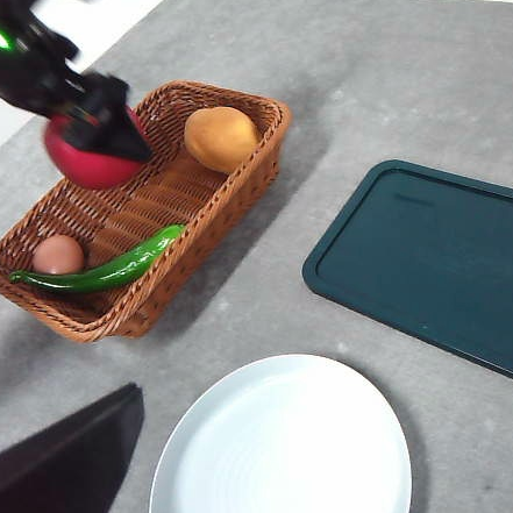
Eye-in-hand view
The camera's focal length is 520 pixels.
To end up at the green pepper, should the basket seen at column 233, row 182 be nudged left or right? left
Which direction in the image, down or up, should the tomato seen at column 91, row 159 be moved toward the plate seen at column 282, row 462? down
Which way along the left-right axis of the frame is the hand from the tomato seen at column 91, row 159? right
